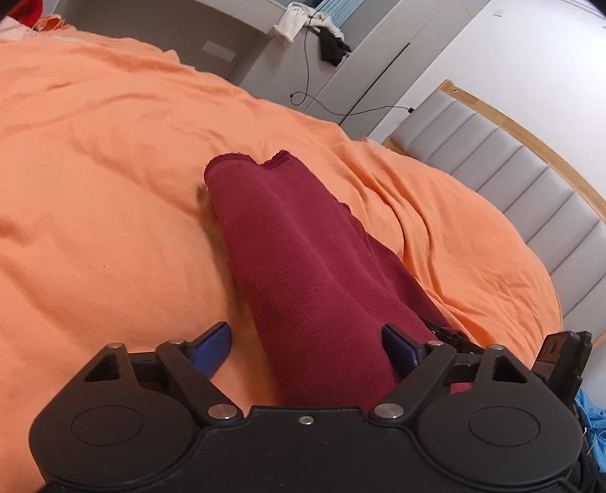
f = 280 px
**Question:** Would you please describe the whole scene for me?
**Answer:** A black gripper is in the foreground, with a dark red piece of fabric between its jaws, over a bed covered in orange bedding. A light padded headboard with a wooden edge stands on the right. Behind the bed there are pale panels, a thin dark cable and a few hanging cloths.

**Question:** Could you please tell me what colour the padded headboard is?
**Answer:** Light grey

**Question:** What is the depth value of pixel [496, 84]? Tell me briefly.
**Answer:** About 122.2 centimeters from the camera.

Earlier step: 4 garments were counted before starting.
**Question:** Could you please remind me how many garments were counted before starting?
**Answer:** 4 garments

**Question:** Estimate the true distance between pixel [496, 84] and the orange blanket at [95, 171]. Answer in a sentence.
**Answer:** My estimate is 199.2 centimeters.

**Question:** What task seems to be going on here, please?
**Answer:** Handling or folding a garment

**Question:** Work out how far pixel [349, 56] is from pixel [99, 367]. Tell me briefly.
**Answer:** Just about 196.1 centimeters.

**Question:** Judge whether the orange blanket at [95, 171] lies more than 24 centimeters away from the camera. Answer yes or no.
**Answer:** no

